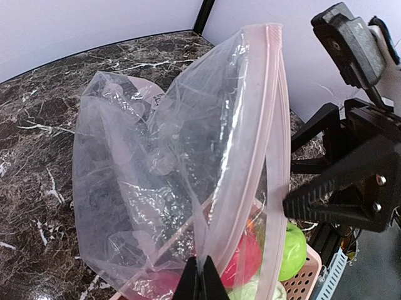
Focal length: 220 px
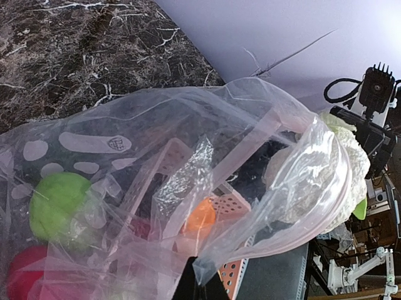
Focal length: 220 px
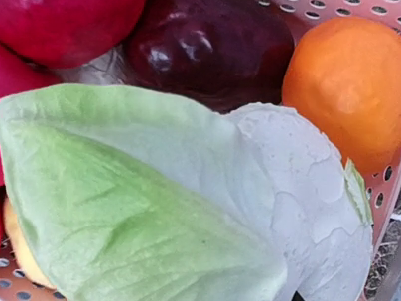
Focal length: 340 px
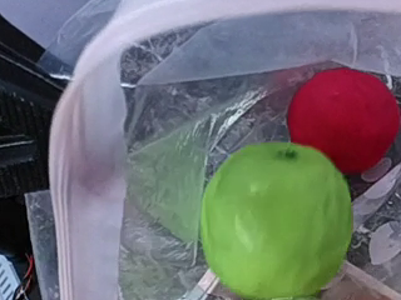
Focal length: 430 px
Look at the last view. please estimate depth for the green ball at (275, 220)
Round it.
Around 8 inches.
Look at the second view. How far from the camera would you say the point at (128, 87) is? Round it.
Around 15 inches.
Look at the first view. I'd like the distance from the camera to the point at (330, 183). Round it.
Around 4 inches.
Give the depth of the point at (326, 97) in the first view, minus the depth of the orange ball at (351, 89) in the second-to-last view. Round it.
18 inches.
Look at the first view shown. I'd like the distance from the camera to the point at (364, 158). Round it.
Around 4 inches.
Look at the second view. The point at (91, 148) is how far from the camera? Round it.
Around 11 inches.
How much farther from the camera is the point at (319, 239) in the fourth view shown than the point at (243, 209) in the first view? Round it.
5 inches.
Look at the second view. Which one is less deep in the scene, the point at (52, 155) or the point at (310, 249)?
The point at (52, 155).
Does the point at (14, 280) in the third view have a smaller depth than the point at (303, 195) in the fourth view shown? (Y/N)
Y.
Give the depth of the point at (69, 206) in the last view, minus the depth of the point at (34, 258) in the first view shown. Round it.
-5 inches.
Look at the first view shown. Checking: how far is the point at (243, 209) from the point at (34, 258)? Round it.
Around 12 inches.
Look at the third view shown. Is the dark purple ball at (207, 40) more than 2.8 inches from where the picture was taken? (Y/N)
Y.
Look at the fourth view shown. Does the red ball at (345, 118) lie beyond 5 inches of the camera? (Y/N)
Y.
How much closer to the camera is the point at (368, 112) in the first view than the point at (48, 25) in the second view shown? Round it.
7 inches.
